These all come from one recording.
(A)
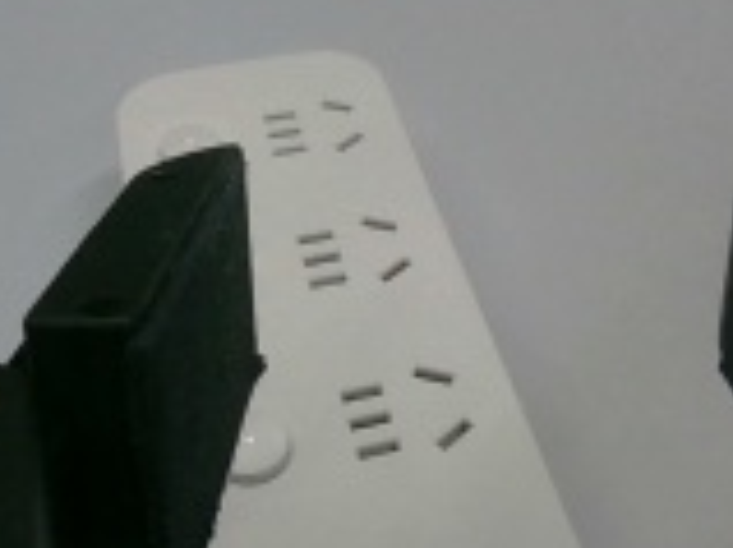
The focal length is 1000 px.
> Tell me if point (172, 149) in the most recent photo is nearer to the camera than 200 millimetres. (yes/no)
No.
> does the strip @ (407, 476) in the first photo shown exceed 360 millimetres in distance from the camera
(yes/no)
No.
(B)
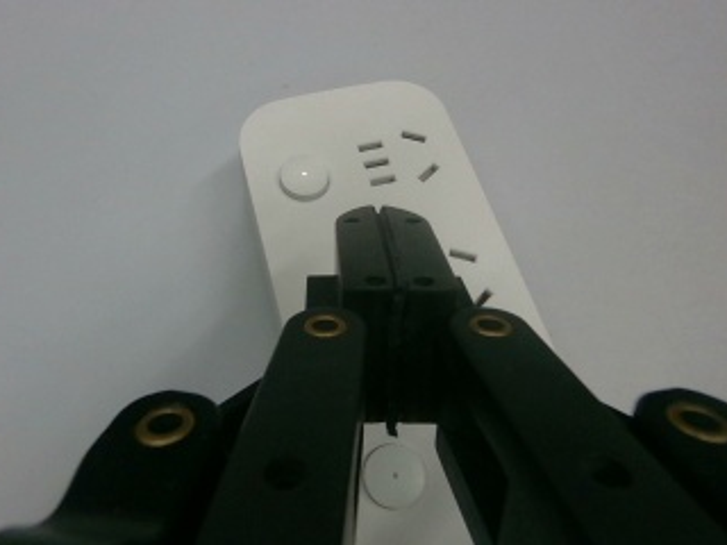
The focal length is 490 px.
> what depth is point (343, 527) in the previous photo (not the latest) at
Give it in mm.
178 millimetres.
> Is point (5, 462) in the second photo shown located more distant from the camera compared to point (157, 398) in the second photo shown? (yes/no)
Yes.
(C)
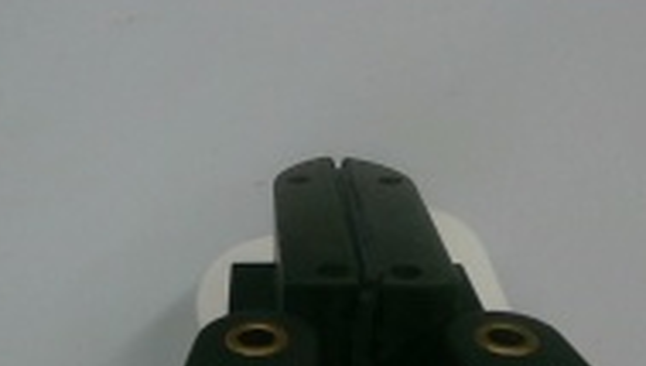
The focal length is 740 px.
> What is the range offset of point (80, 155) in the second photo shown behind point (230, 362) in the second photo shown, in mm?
27 millimetres.
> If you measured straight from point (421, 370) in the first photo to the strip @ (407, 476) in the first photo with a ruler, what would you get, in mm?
24 millimetres.
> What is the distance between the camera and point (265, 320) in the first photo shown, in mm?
209 millimetres.
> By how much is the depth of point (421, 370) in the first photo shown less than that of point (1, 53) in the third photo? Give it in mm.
47 millimetres.
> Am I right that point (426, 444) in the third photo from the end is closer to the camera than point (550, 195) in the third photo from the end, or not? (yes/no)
Yes.
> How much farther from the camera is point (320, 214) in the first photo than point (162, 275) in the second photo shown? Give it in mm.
66 millimetres.
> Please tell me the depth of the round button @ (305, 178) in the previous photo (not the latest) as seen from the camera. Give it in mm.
147 millimetres.
